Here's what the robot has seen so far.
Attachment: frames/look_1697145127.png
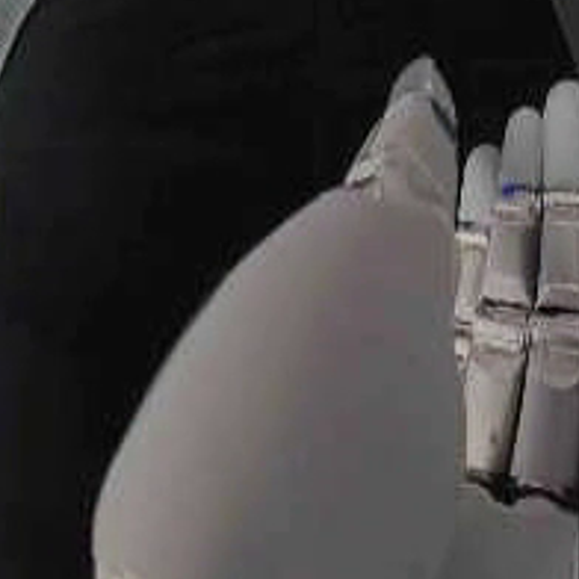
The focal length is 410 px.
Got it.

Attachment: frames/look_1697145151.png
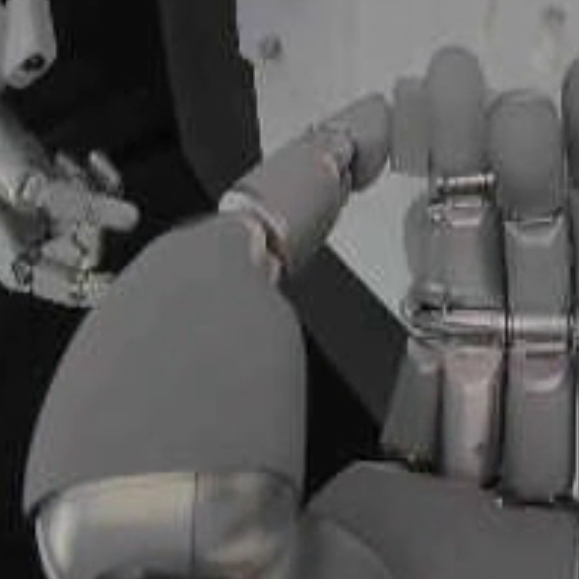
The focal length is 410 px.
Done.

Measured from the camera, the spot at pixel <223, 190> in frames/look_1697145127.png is 33.4 in away.
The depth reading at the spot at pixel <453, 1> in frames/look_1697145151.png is 5.9 in.
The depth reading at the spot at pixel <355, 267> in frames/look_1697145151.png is 13.0 in.
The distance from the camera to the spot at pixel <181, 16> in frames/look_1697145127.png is 41.9 in.
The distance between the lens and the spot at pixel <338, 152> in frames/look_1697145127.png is 31.5 in.
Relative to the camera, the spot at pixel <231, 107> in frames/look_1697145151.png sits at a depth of 18.4 in.
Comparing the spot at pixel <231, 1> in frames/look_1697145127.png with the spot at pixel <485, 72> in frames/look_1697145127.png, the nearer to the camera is the spot at pixel <485, 72> in frames/look_1697145127.png.
